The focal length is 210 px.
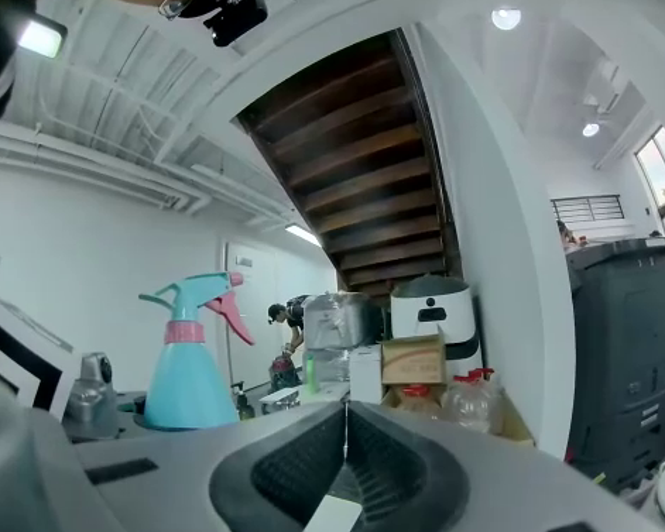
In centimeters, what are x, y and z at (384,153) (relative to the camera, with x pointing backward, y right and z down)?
(-157.3, 38.9, -89.1)

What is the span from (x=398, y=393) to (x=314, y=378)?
485 mm

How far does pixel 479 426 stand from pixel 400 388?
452mm

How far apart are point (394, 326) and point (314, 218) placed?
1362 mm

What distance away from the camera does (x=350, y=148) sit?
5.346ft

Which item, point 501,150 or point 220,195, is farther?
point 220,195

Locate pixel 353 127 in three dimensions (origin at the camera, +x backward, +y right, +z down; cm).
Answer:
(-149.3, 14.1, -104.3)

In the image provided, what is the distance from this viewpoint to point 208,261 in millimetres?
2486

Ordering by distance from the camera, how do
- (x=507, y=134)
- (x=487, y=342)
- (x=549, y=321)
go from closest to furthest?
(x=549, y=321), (x=507, y=134), (x=487, y=342)

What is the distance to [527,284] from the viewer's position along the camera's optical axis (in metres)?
0.477

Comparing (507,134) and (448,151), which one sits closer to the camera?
(507,134)

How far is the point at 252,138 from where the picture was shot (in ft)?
5.285

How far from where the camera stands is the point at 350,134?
1564 mm

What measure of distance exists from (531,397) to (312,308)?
1.448 m

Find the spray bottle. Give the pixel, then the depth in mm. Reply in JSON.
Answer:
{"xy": [188, 366], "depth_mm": 127}

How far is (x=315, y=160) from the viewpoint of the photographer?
178.0 cm

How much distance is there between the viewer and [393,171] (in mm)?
1665

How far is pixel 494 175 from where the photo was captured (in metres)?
0.623
